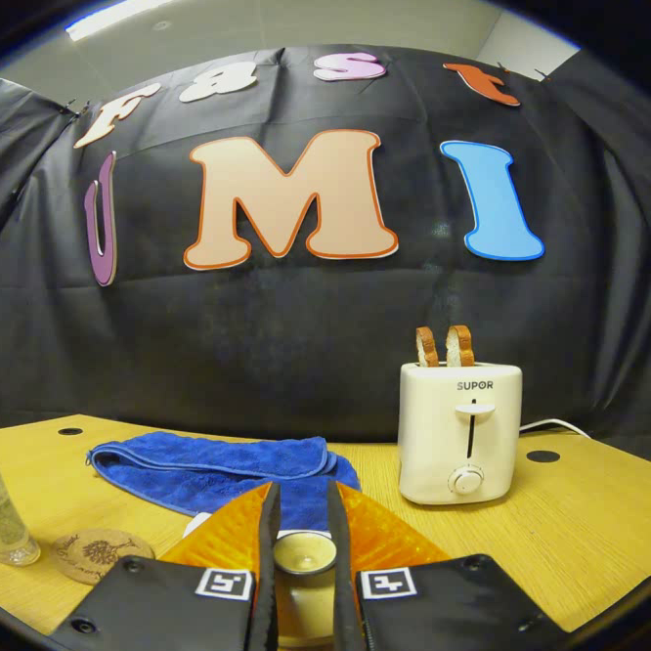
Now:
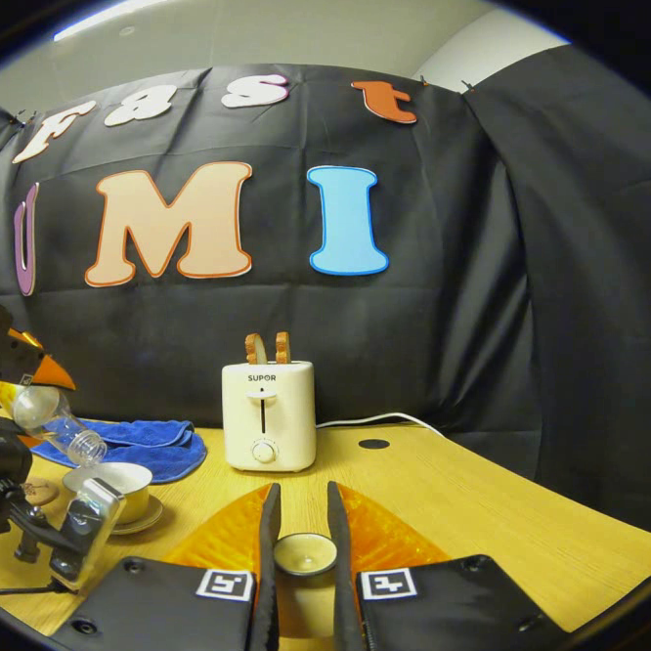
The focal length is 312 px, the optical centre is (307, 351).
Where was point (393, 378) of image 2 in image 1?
[557, 381]
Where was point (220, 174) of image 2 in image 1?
[343, 141]
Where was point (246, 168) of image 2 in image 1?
[373, 137]
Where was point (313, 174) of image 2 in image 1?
[446, 148]
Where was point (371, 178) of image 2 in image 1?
[506, 156]
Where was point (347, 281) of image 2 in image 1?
[505, 267]
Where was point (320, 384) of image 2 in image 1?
hidden
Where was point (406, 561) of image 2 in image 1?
on the gripper
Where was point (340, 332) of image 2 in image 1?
[504, 327]
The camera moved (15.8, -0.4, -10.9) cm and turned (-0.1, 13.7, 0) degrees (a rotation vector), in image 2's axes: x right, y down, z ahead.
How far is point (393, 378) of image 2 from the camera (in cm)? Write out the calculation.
Same point in image 1: (557, 381)
Lens distortion: too large to triangulate
Depth ≈ 67.3 cm
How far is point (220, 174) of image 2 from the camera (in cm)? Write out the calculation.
Same point in image 1: (343, 141)
Lens distortion: too large to triangulate
Depth ≈ 61.0 cm
